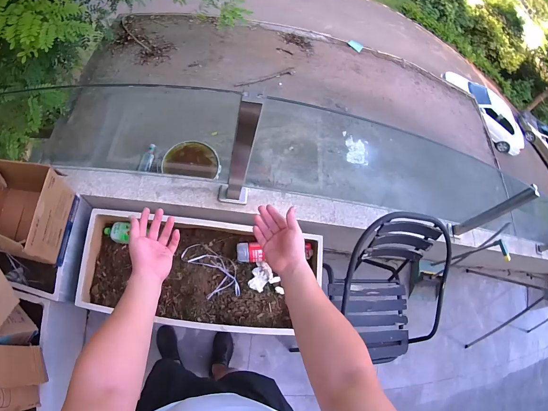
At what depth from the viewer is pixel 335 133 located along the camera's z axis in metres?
2.147

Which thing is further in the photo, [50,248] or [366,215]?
[366,215]

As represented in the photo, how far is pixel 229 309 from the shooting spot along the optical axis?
3.884 ft

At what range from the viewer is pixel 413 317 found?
1.692 meters

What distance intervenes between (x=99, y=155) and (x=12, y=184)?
2.170 ft

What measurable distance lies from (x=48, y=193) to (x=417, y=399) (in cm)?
233.8

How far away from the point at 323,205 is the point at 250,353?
87.0cm

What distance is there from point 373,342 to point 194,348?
0.898m

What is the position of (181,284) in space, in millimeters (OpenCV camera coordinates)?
(-394, 341, 1179)

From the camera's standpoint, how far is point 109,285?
1.088 meters

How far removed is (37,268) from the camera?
0.923 m

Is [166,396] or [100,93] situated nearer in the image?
[166,396]

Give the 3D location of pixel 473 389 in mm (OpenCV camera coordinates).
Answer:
(1593, 1306, 1483)

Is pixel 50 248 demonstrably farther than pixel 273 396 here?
Yes

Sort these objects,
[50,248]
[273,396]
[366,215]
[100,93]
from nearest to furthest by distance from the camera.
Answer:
[273,396], [50,248], [366,215], [100,93]

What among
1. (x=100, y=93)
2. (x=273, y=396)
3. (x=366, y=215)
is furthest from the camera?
(x=100, y=93)

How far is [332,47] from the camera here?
2616mm

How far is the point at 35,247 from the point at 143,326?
0.665 m

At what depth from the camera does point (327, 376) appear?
36.3 centimetres

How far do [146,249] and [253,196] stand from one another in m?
0.724

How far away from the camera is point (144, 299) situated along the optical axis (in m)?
0.452

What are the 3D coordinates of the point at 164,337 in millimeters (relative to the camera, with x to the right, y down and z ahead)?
(-542, 662, 1279)

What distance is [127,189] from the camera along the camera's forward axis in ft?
3.625
